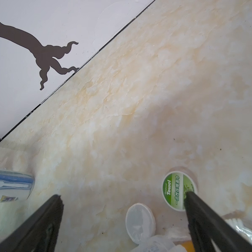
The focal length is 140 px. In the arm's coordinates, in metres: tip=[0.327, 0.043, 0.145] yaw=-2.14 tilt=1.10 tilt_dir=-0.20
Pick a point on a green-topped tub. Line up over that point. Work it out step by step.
Green-topped tub: at (179, 190)
Going straight down, the gripper lands at: (181, 205)
Error right in the image ≈ 0.000 m
Error up in the image ≈ 0.017 m
Image right, in the arm's axes = (cos(yaw), sin(yaw)) = (cos(-2.14), sin(-2.14)) = (-0.539, -0.842)
Image up, in the arm's axes = (-sin(yaw), cos(yaw)) = (0.842, -0.539)
Move = error right × image right + error up × image up = 0.000 × (-0.539, -0.842) + 0.017 × (0.842, -0.539) = (0.014, -0.009) m
Goal = tip + move = (0.327, 0.043) + (0.014, -0.009) = (0.341, 0.034) m
Length of the move = √(0.014² + (-0.009)²) = 0.017 m
Lined up to begin with (within 0.02 m)? 0.017 < 0.02, so yes
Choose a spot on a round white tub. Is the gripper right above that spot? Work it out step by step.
Round white tub: at (139, 223)
Going straight down, the gripper lands at: (181, 205)
Error right in the image ≈ -0.063 m
Error up in the image ≈ -0.021 m
Image right, in the arm's axes = (cos(yaw), sin(yaw)) = (cos(-2.14), sin(-2.14)) = (-0.539, -0.842)
Image up, in the arm's axes = (-sin(yaw), cos(yaw)) = (0.842, -0.539)
Move = error right × image right + error up × image up = -0.063 × (-0.539, -0.842) + (-0.021) × (0.842, -0.539) = (0.016, 0.064) m
Goal = tip + move = (0.327, 0.043) + (0.016, 0.064) = (0.343, 0.107) m
Length of the move = √(0.016² + 0.064²) = 0.066 m
Lined up (within 0.02 m)? 0.066 ≥ 0.02, so no
